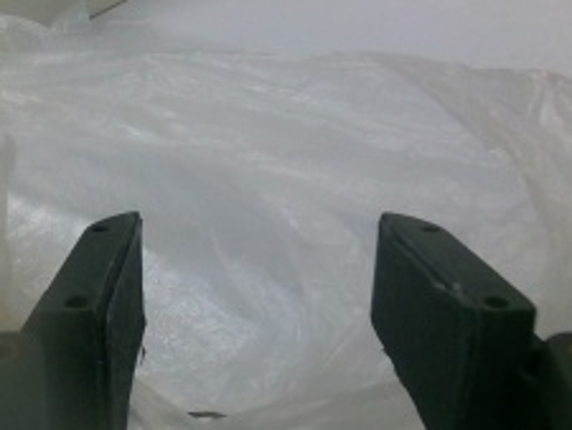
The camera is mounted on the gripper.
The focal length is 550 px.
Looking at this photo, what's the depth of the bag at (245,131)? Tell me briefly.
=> Approximately 26.9 cm.
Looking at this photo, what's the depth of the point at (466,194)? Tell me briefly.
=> Approximately 23.4 cm.
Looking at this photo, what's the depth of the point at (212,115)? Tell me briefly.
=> Approximately 28.0 cm.
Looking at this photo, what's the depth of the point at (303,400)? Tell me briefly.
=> Approximately 17.0 cm.
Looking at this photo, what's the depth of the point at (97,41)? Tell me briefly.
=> Approximately 34.3 cm.
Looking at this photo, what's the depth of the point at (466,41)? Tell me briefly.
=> Approximately 31.6 cm.
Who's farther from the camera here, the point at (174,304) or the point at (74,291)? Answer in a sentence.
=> The farther one is the point at (174,304).
